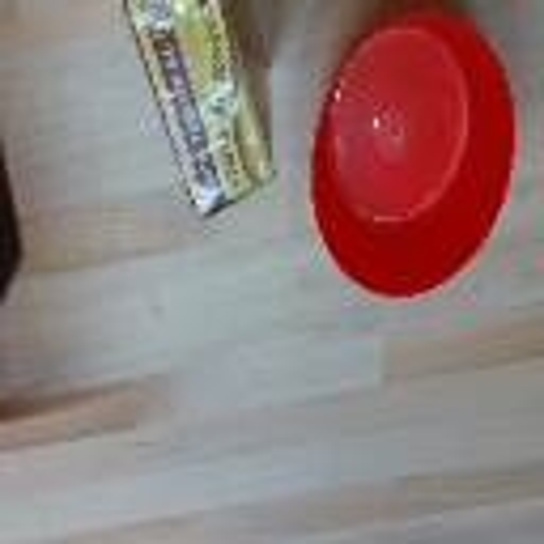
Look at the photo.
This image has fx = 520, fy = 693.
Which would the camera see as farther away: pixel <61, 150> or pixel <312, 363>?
pixel <312, 363>

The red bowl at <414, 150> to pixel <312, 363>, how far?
0.125m

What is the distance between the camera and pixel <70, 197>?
0.315m

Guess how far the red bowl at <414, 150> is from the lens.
0.316m

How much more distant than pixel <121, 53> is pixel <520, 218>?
0.046m

